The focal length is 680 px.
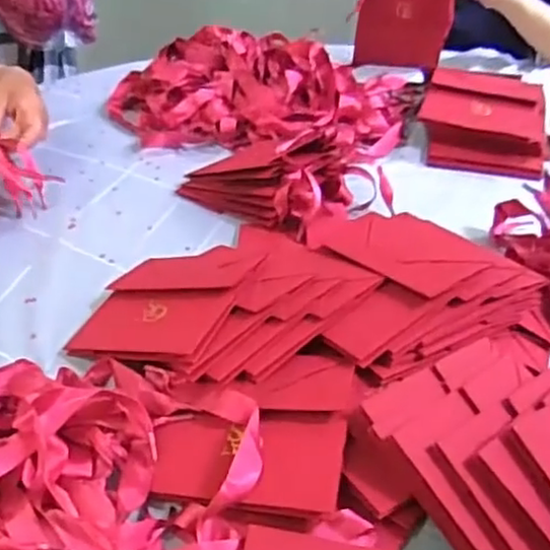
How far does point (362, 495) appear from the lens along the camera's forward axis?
1.440ft

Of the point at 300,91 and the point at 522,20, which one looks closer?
the point at 300,91

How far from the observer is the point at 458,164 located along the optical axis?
3.016ft

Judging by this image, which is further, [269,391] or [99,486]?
[269,391]

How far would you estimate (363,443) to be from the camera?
0.459m

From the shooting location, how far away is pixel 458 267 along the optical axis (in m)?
0.552

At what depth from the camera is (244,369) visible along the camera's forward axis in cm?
50.4

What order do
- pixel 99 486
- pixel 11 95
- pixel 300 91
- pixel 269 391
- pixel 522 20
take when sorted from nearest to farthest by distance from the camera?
pixel 99 486
pixel 269 391
pixel 11 95
pixel 300 91
pixel 522 20

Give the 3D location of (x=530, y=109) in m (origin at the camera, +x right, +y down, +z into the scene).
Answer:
(0.324, -0.209, 0.928)

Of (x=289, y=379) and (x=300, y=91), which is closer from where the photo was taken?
(x=289, y=379)

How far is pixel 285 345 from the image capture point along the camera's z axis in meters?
0.517

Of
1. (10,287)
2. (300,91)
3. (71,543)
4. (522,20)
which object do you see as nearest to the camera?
(71,543)

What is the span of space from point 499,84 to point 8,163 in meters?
0.634

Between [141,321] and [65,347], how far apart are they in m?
0.069

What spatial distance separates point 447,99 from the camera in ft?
3.063

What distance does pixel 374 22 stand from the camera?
1180 mm

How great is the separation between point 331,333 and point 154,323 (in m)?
0.145

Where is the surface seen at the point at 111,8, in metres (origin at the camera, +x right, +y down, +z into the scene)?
(-0.462, -0.740, 1.954)

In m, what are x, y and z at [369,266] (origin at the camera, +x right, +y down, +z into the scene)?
(0.078, -0.006, 0.579)

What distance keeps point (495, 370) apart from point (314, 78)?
560mm

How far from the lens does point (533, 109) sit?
3.038 feet

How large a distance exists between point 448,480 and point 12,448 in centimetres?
28.3

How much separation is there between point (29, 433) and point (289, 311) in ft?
0.699
